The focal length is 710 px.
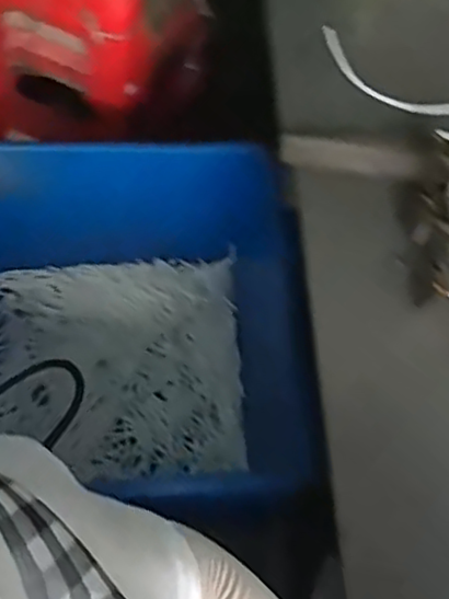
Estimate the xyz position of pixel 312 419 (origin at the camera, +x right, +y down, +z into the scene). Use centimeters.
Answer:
(7.8, 10.6, 67.2)

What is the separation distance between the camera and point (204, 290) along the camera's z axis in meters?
1.10

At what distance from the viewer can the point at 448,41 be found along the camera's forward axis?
900 millimetres

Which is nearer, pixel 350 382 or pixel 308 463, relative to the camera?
pixel 308 463

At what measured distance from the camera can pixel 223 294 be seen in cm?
110.4

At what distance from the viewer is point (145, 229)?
1070 millimetres

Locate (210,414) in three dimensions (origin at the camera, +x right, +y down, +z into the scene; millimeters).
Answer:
(-22, 159, 1043)

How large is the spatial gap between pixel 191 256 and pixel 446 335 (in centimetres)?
51.9

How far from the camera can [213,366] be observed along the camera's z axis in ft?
3.50

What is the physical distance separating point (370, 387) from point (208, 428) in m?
0.36

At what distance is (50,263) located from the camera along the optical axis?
44.19 inches

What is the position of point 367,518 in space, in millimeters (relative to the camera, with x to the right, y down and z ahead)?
(129, 197, 701)

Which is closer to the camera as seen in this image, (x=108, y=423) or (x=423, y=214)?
(x=423, y=214)

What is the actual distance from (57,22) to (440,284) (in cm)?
72.6

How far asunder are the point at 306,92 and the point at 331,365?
0.38 meters

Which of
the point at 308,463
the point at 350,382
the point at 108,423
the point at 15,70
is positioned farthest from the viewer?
the point at 15,70

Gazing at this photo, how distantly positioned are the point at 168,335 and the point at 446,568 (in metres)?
0.54

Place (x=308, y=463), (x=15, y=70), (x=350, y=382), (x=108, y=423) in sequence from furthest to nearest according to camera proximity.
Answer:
(x=15, y=70), (x=108, y=423), (x=350, y=382), (x=308, y=463)

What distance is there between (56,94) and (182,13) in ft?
0.95

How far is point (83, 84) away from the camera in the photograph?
3.924 feet

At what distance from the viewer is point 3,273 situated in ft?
3.66

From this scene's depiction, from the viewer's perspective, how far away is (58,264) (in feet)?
3.69

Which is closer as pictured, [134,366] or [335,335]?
[335,335]
